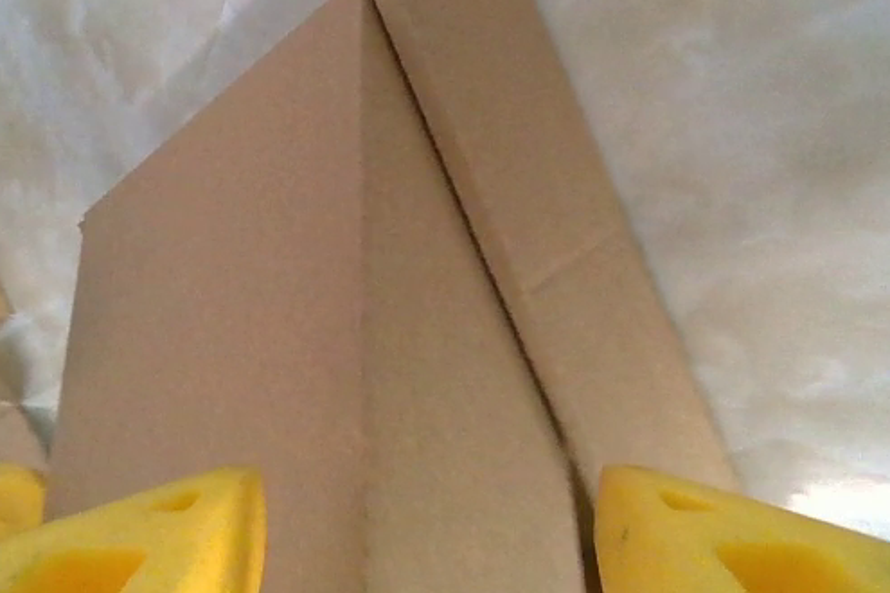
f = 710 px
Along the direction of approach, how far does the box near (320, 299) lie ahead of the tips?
About 1.5 in.

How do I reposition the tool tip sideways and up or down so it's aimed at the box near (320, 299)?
Left 0.7 in and up 0.3 in.

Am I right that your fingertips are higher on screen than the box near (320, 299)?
No.

